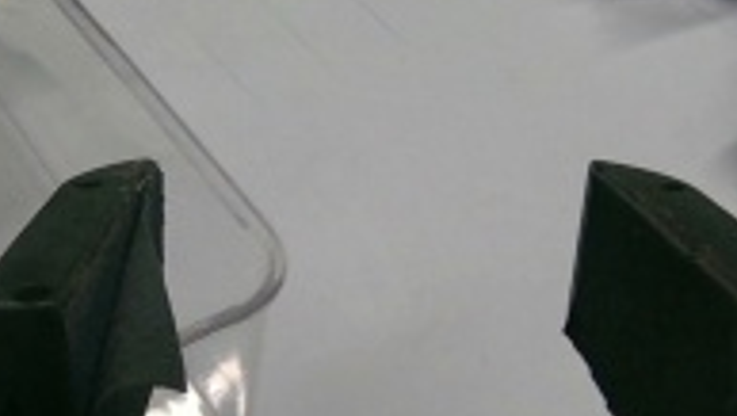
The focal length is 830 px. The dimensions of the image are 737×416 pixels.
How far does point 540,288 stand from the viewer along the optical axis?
1.130 feet

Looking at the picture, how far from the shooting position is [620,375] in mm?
105

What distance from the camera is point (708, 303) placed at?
0.089m

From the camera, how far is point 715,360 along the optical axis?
0.087 metres

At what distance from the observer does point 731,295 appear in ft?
0.280

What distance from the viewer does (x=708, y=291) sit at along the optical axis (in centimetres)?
8.9

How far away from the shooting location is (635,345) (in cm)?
10.2
